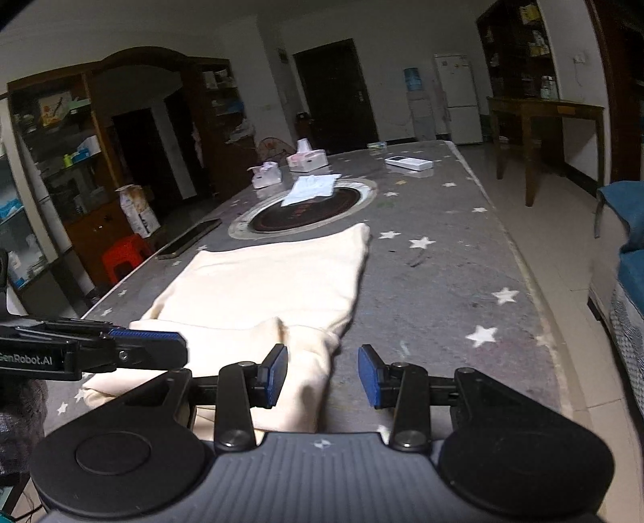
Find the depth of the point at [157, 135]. 4.25 m.
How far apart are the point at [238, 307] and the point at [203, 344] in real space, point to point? 0.07 m.
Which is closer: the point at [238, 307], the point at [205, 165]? The point at [238, 307].
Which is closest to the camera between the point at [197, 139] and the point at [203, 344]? The point at [203, 344].
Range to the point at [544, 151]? 2.44 m.
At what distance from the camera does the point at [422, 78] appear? 3.76 m.
